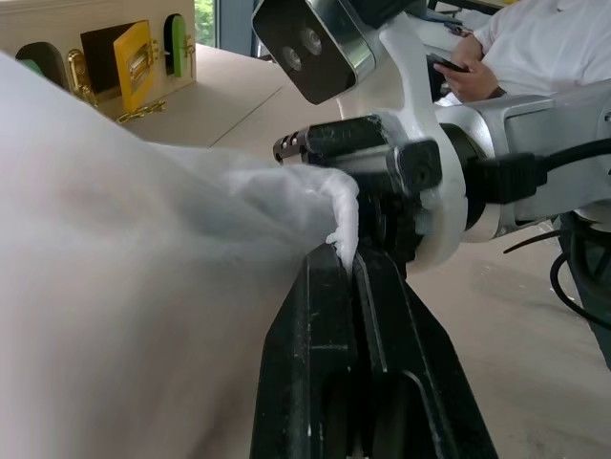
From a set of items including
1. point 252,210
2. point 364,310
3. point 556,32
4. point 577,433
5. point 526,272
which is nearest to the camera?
point 364,310

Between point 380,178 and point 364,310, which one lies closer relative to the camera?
point 364,310

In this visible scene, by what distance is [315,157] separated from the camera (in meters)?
0.109

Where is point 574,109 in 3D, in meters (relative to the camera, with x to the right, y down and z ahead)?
(0.108, -0.050, 0.150)

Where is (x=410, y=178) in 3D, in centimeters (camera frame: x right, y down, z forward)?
(3.0, -1.6, 10.9)

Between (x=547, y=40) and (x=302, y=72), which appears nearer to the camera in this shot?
(x=302, y=72)

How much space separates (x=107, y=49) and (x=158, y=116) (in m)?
0.087

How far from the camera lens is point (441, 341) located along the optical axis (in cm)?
6.3

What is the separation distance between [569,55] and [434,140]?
1.033 metres

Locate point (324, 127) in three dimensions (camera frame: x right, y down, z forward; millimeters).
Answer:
(5, -30, 109)

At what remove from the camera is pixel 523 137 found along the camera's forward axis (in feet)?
0.474

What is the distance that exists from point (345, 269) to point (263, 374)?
3.5 cm

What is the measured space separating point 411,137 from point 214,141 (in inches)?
13.19

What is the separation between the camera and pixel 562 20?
0.890 m

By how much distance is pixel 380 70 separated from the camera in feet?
0.390

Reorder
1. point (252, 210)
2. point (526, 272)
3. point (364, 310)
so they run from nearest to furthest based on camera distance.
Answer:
point (364, 310) < point (252, 210) < point (526, 272)

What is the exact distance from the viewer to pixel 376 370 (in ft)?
0.189

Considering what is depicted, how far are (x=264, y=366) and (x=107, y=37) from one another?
0.422m

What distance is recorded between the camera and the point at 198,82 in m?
0.539

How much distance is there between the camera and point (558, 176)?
0.485 ft

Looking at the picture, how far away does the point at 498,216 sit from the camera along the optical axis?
0.142 meters

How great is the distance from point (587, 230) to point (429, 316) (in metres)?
0.177

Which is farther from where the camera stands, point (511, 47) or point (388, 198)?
point (511, 47)
